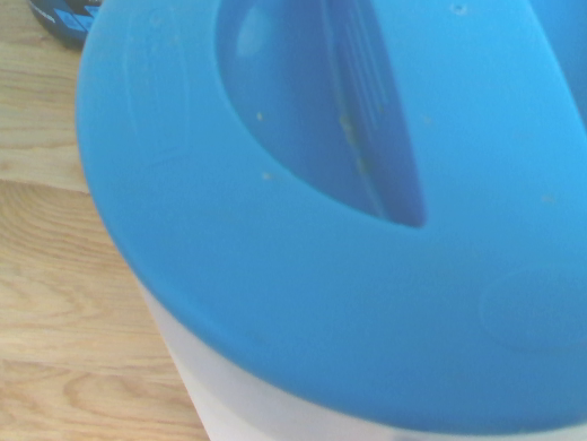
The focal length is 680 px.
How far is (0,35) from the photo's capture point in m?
0.440

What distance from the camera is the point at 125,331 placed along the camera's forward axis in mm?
348

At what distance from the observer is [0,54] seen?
0.432 metres

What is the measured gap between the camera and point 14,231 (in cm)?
37.3

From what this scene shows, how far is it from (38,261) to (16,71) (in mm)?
134

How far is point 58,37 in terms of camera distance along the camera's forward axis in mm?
425

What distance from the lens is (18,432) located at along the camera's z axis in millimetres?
322

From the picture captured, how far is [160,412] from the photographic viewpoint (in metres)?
0.329

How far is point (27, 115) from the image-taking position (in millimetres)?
411

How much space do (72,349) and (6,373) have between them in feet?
0.106

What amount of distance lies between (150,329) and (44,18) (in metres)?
0.203

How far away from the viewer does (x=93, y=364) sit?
1.112ft

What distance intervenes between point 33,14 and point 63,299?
204 millimetres

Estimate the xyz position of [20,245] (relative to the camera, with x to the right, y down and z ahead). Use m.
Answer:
(-0.146, 0.014, 0.369)

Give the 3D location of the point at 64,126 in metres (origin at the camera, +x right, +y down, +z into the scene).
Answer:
(-0.135, -0.056, 0.408)

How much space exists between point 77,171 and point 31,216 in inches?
1.43

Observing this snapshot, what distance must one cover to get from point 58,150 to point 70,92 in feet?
0.142

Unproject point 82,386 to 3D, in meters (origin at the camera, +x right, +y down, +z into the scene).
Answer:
(-0.102, 0.081, 0.334)
